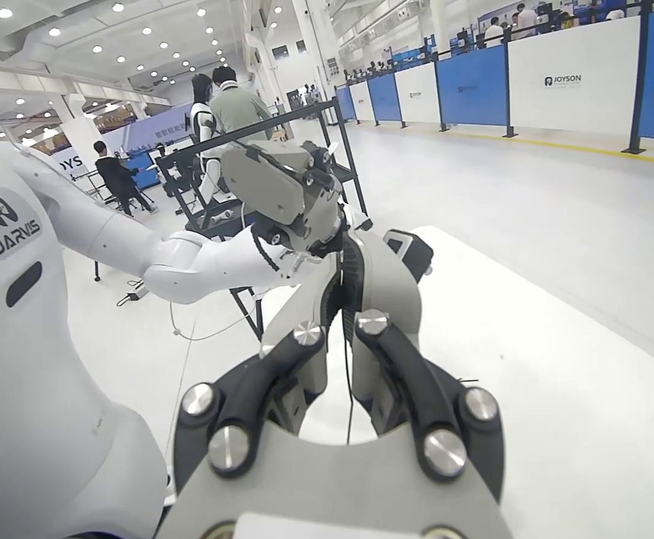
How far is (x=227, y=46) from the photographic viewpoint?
582.8 centimetres

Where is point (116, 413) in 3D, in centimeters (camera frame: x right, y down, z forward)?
(-33.6, 23.2, 46.2)

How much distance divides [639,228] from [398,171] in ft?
8.50

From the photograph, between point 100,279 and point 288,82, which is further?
point 288,82

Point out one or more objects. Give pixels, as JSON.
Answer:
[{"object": "longer length", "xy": [349, 386]}]

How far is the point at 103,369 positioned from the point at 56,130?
608.5 cm

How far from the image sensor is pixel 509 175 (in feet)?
8.94

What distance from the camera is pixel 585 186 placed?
2191 millimetres

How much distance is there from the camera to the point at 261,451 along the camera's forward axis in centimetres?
6.3

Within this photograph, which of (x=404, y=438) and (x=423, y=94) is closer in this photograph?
(x=404, y=438)

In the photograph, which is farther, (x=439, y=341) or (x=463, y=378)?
(x=439, y=341)

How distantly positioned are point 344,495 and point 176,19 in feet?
25.64

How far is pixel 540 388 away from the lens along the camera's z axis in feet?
1.47

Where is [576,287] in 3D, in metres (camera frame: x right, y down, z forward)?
(1.305, 0.095, 1.456)

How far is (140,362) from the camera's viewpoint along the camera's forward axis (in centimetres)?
195.9

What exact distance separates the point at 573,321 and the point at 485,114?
4330 mm

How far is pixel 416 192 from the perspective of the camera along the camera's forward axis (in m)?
3.07

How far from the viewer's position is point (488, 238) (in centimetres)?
202.3
